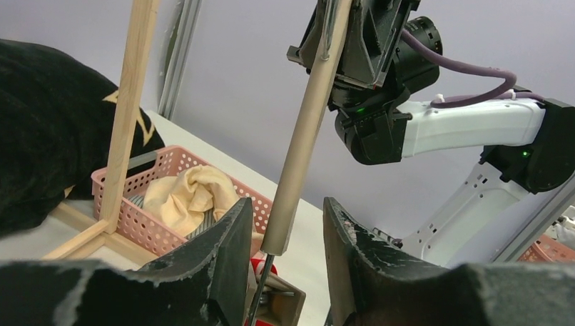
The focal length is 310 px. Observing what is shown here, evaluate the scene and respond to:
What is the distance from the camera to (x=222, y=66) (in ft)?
2.915

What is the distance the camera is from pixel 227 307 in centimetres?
9.5

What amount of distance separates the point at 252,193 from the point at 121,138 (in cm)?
28.1

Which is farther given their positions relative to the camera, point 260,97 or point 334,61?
point 260,97

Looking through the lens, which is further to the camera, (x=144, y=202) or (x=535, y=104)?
(x=144, y=202)

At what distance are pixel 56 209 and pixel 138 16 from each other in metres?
0.338

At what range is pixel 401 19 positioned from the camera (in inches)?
9.55

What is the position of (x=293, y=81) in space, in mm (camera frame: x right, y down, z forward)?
(16, -219, 828)

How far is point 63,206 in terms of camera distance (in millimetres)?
486

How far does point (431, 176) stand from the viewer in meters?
0.770

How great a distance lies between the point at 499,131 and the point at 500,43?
0.380 meters

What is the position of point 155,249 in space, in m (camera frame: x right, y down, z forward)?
(-0.207, 0.136, 0.482)

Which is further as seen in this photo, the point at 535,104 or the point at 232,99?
the point at 232,99

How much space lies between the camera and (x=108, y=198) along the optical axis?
17.56 inches

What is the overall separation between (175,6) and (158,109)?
12.04 inches

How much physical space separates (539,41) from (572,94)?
0.129m

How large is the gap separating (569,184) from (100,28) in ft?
3.627

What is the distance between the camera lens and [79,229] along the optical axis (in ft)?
1.584

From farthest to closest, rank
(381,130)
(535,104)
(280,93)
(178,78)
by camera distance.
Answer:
(178,78), (280,93), (535,104), (381,130)

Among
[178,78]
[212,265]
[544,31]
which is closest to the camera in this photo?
[212,265]

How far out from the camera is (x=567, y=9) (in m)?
0.582

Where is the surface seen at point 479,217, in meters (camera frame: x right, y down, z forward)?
(0.284, 0.080, 0.446)

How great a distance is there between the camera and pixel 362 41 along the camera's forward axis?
195mm
